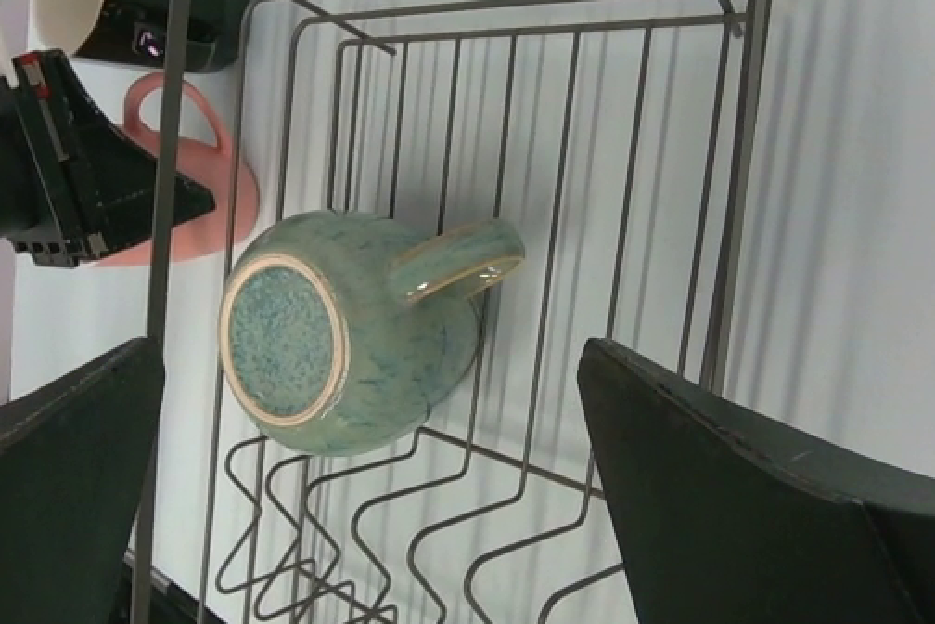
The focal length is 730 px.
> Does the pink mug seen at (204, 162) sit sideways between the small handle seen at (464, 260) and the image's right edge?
no
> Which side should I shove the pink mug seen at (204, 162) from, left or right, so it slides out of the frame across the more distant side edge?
left
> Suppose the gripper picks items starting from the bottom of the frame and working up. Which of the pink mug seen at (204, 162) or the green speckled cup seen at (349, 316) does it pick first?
the green speckled cup
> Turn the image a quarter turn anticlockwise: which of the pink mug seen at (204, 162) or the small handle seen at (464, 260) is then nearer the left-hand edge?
the pink mug
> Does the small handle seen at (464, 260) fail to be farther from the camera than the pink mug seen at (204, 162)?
yes
